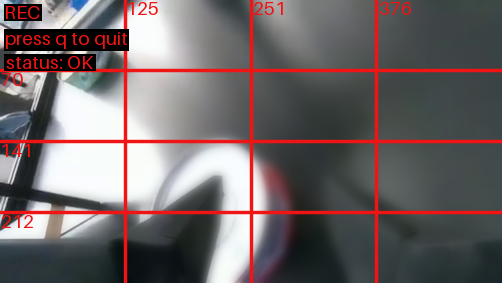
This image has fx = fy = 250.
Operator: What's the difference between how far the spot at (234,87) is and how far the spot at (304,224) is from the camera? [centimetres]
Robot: roughly 7.3 cm
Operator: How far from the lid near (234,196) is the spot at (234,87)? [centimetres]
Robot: roughly 11.8 cm
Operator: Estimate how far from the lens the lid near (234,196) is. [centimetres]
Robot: roughly 12.7 cm
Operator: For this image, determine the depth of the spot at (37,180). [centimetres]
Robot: roughly 37.7 cm
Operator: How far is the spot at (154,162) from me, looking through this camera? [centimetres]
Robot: roughly 23.9 cm
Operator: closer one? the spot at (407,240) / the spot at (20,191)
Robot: the spot at (407,240)
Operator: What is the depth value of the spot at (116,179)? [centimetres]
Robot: roughly 26.4 cm
